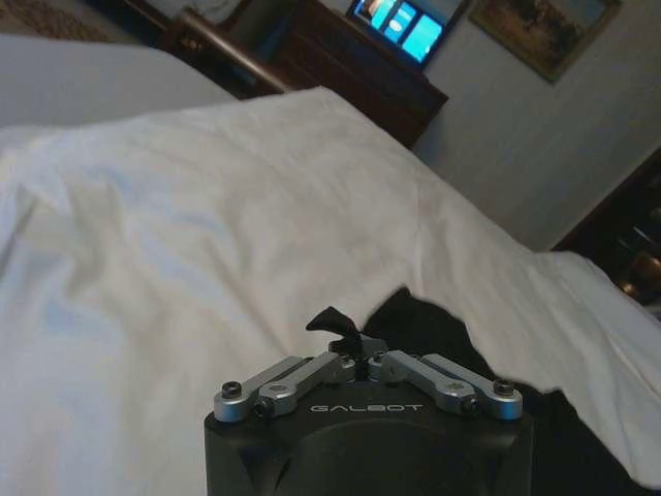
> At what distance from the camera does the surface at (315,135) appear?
0.85 meters
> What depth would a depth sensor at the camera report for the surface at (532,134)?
3.12 meters
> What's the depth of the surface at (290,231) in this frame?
0.43 meters
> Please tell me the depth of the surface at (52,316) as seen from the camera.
0.22 meters
